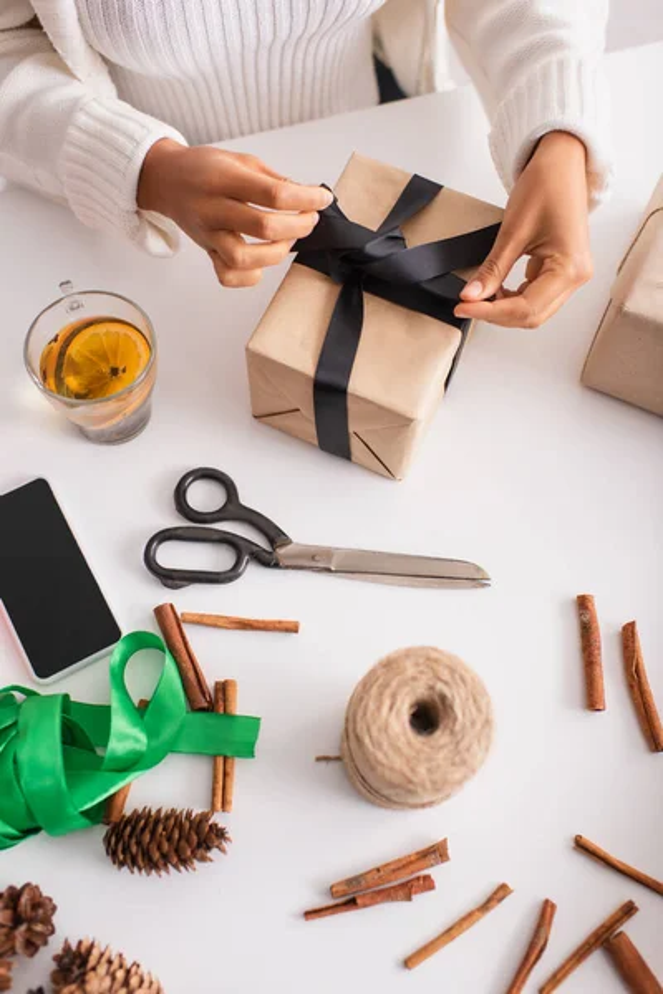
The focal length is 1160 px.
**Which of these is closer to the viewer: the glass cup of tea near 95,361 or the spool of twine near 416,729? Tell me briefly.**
The spool of twine is in front.

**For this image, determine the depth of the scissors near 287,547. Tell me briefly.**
Around 72.7 cm.

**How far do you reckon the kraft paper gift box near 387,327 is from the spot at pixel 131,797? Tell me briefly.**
My estimate is 32.3 cm.

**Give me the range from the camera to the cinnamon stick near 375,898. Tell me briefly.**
Roughly 66.2 cm.

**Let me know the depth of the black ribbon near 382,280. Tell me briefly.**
It's roughly 71.5 cm from the lens.

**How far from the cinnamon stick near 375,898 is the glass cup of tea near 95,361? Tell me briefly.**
That's roughly 37.6 cm.

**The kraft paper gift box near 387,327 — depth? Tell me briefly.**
Around 71.1 cm.

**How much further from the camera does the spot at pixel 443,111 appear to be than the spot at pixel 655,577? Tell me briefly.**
Just about 12.3 cm.

